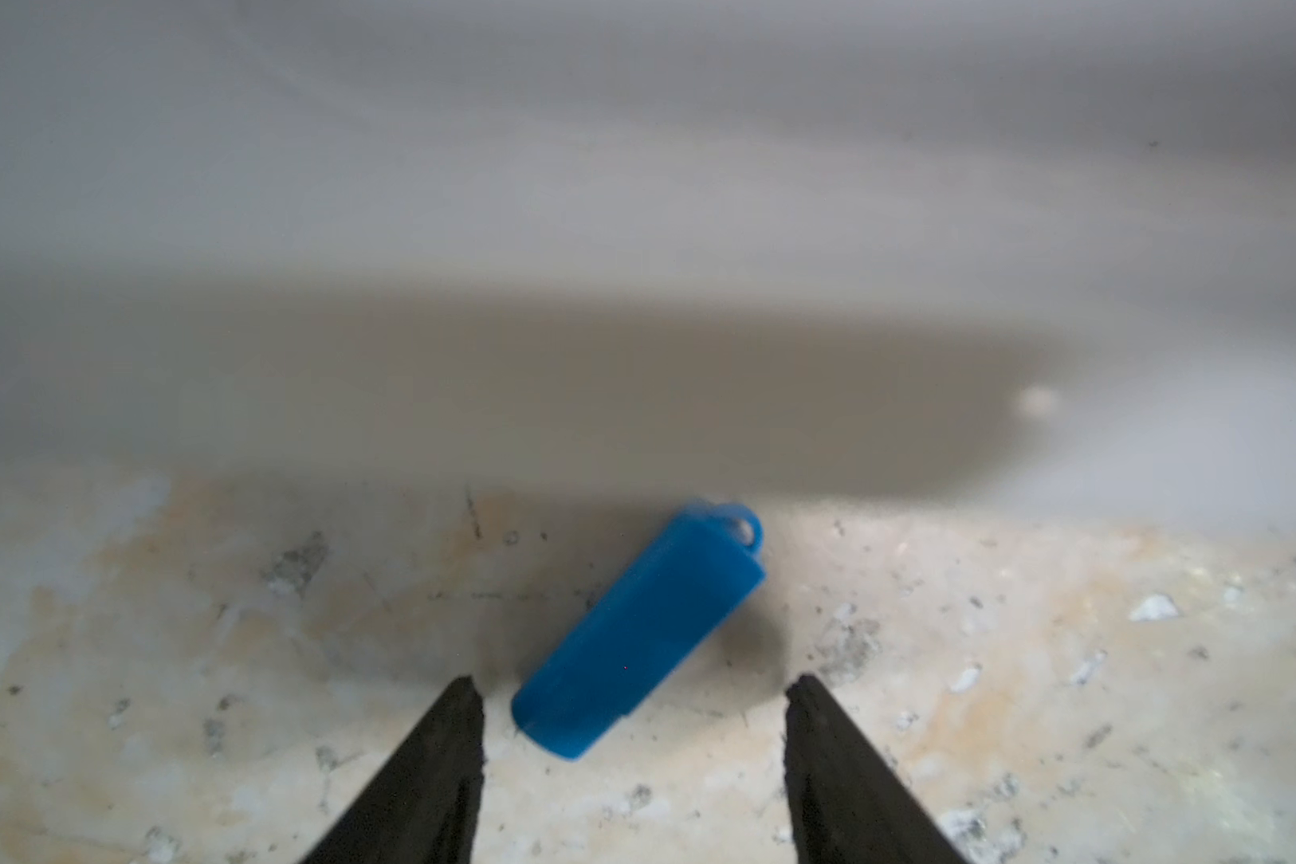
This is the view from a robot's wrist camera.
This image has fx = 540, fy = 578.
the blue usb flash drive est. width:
0.017 m
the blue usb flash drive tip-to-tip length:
0.054 m
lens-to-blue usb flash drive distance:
0.088 m
